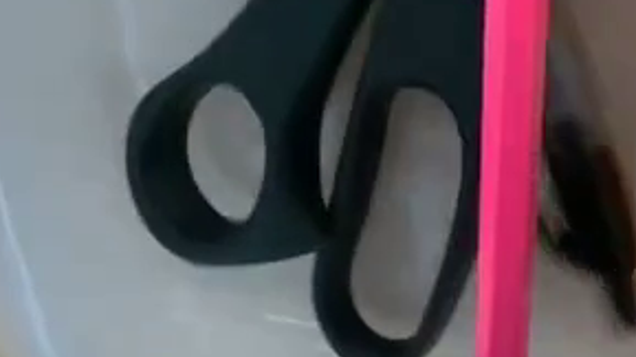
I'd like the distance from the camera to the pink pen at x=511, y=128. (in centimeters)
Roughly 8.9 cm from the viewpoint.
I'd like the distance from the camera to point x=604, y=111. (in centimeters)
Roughly 10.6 cm from the viewpoint.
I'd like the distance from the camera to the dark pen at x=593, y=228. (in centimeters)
Roughly 11.2 cm from the viewpoint.
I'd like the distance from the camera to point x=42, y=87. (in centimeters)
Roughly 16.2 cm from the viewpoint.
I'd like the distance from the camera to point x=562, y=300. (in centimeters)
Roughly 12.0 cm from the viewpoint.
